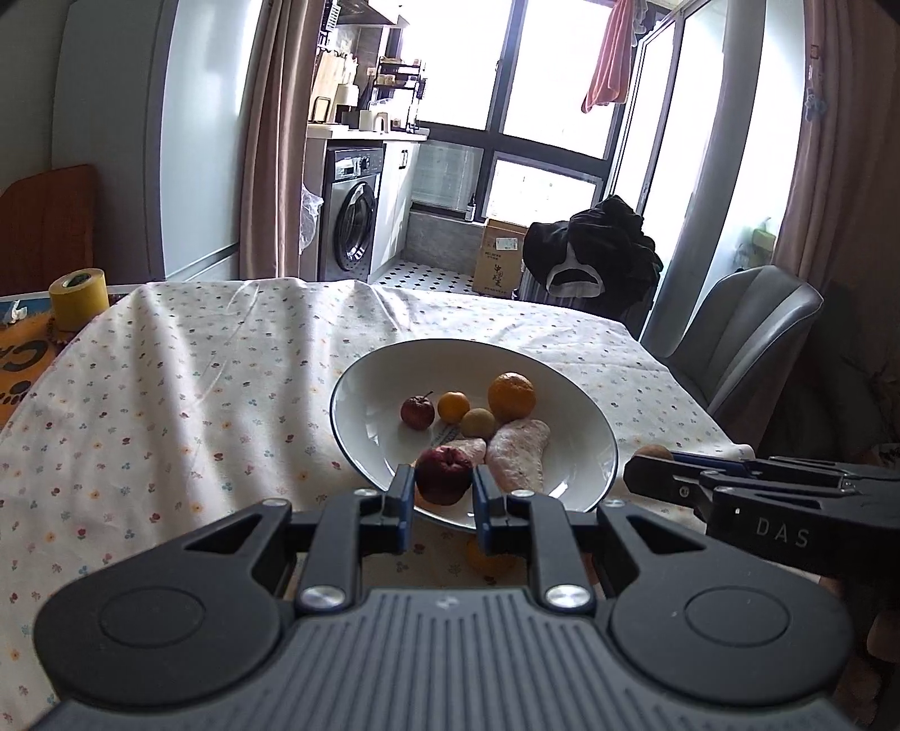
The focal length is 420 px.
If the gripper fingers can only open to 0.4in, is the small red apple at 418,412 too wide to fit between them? Yes
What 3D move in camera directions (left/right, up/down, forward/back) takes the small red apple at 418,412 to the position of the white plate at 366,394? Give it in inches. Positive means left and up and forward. [+1.5, +0.5, +0.0]
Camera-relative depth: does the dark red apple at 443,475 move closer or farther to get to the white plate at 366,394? farther
